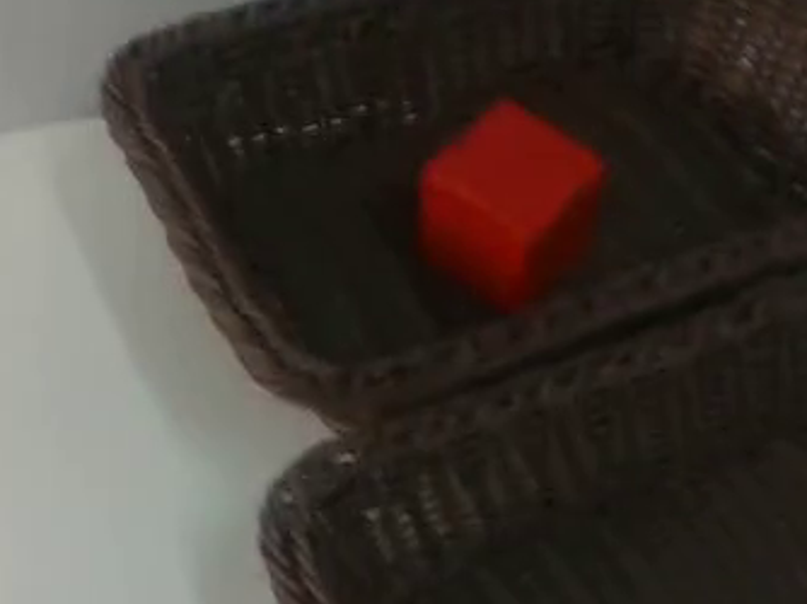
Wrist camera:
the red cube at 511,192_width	0.07 meters.
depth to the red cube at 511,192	0.54 meters.
